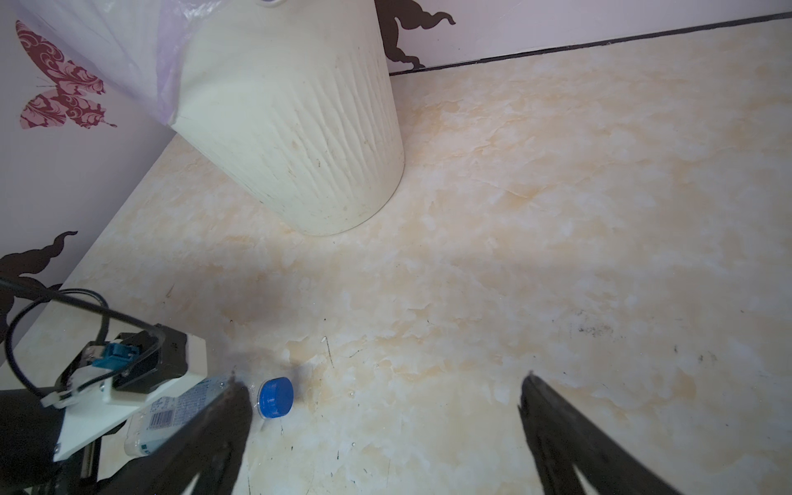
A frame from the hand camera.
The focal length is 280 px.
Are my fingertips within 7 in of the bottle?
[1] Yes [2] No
2
